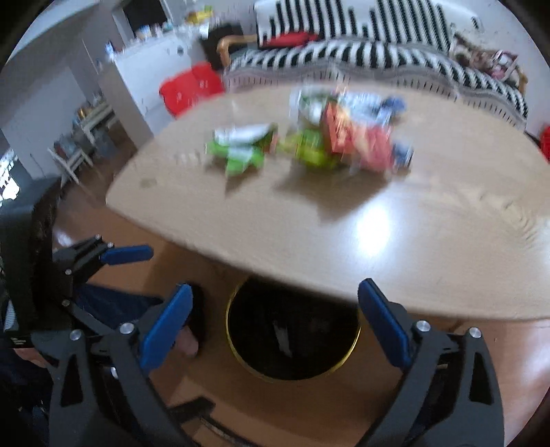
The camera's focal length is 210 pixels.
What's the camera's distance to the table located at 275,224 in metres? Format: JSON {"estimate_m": 0.231}
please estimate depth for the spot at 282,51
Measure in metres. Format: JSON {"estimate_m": 0.818}
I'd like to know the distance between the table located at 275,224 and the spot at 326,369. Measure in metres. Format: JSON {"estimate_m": 0.259}
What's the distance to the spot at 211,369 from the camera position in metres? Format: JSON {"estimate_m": 0.518}
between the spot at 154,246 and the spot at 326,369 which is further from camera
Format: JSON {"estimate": "spot at 154,246"}
